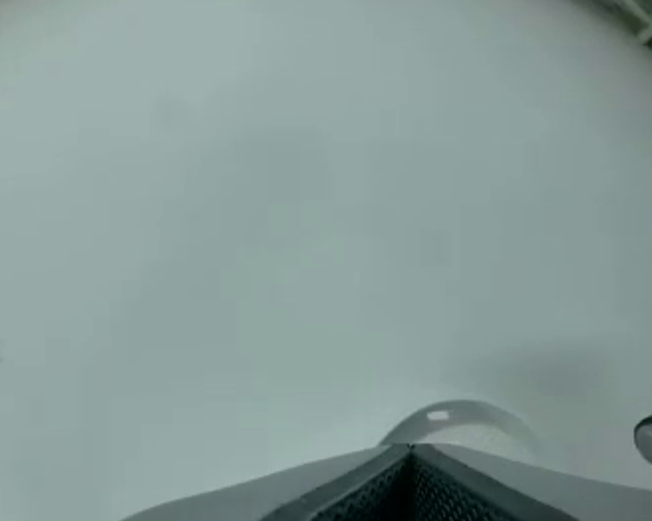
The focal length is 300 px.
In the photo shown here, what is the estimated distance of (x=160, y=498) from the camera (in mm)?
333

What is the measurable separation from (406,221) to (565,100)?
587 mm

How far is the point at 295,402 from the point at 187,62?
2.086 ft

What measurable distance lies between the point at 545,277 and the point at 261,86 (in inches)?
23.66

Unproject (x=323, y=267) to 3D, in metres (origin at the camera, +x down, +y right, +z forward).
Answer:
(0.010, -0.005, 0.423)

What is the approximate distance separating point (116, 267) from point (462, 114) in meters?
0.638

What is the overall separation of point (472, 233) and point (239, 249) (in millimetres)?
353

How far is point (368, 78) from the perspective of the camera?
533 millimetres

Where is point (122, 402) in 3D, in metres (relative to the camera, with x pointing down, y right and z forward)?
(0.186, -0.293, 0.371)

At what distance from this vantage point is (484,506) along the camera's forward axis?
0.054m

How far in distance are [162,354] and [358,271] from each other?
0.966ft

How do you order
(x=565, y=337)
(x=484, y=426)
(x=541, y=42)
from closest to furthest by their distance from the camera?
(x=484, y=426)
(x=565, y=337)
(x=541, y=42)

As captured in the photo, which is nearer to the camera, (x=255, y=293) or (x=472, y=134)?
(x=255, y=293)

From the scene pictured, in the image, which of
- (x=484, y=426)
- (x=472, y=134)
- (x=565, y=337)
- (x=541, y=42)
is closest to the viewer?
(x=484, y=426)

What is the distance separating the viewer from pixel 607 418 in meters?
0.349

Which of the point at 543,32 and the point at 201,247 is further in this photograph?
the point at 543,32

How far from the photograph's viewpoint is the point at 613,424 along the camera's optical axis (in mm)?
344

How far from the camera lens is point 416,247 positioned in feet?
1.423

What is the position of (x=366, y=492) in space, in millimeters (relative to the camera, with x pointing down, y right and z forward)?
(66, 9, 71)

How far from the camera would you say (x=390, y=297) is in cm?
41.1

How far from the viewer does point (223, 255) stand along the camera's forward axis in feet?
1.404

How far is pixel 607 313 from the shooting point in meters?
0.407
